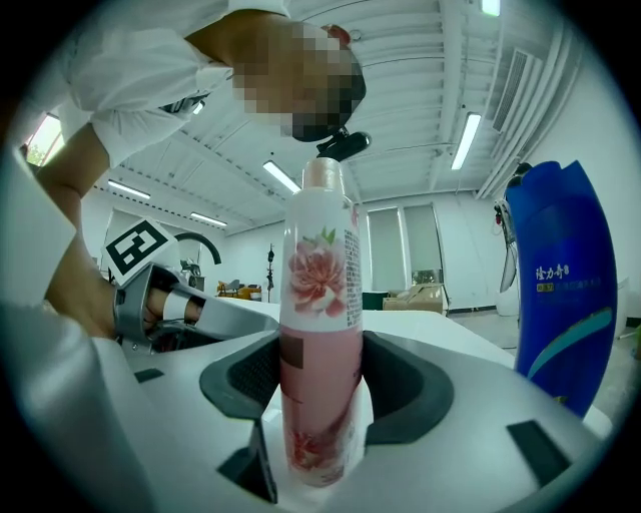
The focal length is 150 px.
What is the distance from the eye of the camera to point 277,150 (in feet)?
7.34

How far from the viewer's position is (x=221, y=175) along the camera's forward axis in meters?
2.67

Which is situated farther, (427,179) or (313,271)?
(427,179)

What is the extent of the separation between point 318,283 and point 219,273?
6.96 meters

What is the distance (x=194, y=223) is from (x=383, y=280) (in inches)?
267.02

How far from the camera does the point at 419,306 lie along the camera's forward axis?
1664 millimetres

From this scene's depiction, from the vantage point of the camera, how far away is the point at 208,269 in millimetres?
5117

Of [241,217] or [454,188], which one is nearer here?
[454,188]

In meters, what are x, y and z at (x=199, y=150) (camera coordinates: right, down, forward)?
(-2.068, -1.773, 1.762)

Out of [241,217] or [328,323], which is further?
[241,217]

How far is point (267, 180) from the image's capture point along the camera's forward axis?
301.7cm

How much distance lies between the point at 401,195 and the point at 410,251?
4.434 feet

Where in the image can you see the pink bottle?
[321,301]

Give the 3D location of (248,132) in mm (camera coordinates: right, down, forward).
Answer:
(-1170, -1935, 1799)

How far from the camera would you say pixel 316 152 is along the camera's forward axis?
2350mm

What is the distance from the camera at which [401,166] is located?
101.51 inches

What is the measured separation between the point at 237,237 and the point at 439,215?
6.79m

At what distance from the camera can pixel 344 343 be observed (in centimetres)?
6.3
